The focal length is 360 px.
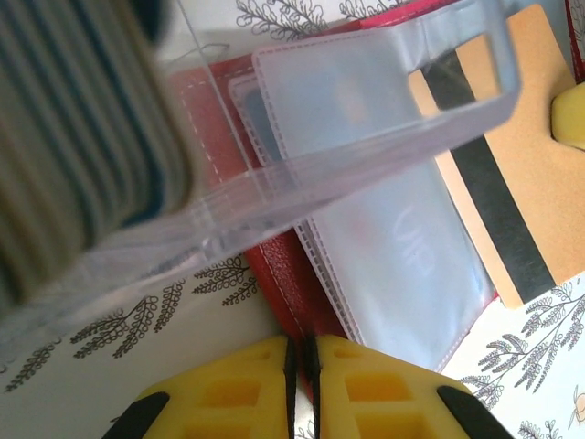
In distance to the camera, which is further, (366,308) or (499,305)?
(499,305)

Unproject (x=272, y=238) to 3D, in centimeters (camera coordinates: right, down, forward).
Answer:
(-0.6, 0.5, 9.2)

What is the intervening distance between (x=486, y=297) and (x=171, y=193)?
0.381ft

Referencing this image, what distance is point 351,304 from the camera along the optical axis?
0.334 ft

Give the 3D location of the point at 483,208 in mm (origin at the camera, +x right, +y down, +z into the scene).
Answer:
(64, -4, 120)

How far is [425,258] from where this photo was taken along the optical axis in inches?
4.56

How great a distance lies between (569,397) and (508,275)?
0.085 m

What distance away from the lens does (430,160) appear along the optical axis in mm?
115

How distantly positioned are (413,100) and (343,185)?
1.44 inches

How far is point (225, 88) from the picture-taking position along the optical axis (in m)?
0.085

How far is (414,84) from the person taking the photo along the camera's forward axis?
11.0 centimetres

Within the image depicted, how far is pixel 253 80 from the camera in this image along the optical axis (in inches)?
3.46

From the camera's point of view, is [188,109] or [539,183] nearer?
[188,109]

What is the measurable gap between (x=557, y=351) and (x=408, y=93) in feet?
0.435

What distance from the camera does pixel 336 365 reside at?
0.251 ft

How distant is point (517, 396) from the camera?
0.143 metres

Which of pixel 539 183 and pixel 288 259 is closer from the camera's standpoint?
pixel 288 259
